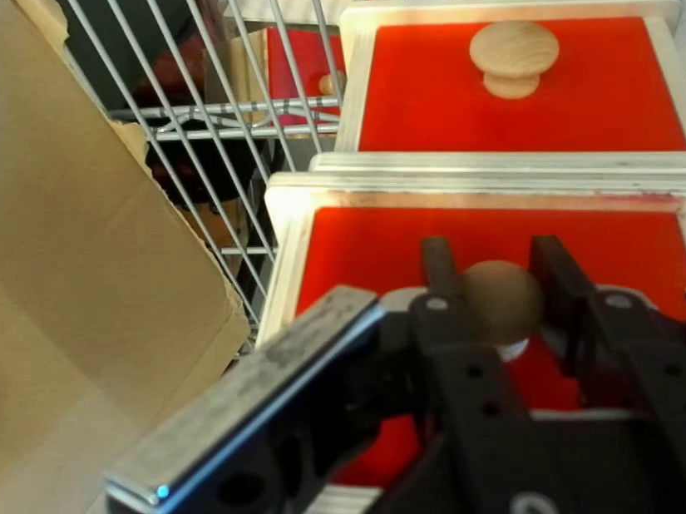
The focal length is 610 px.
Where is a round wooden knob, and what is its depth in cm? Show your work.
Pixel: (513, 45)
Opposite edges: (501, 23), (534, 91)
Size in the image = √((534 − 501)² + (91 − 23)²) = 76 px
Actual size ≈ 3.0 cm
Depth = focal length × actual size ÷ size in the image = 610 × 3.0 ÷ 76 = 24.1 cm
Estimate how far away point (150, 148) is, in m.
0.38
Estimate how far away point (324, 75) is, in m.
0.55
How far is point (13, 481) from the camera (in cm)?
34.3
